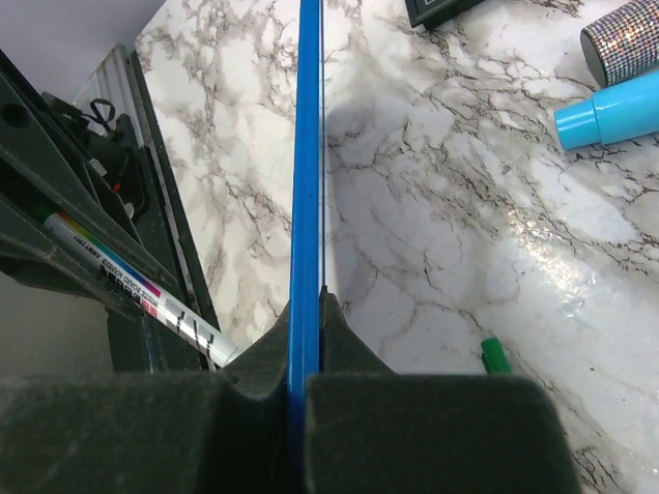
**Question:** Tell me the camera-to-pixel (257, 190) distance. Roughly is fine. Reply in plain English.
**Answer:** I'd estimate 405 millimeters.

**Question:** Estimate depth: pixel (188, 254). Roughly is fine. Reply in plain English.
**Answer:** 438 millimeters.

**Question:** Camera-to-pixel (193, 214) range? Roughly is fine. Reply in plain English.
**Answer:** Approximately 453 millimeters.

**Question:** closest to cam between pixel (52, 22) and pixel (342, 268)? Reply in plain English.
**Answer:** The closer one is pixel (342, 268).

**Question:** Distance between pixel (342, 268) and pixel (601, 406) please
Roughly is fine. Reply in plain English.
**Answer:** Approximately 188 millimeters.

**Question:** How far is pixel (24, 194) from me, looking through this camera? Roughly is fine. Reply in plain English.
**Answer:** Close to 162 millimeters.

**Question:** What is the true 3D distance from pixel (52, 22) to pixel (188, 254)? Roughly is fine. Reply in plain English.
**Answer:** approx 515 millimeters

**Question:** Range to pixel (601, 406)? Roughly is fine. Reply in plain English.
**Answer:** Around 211 millimeters.

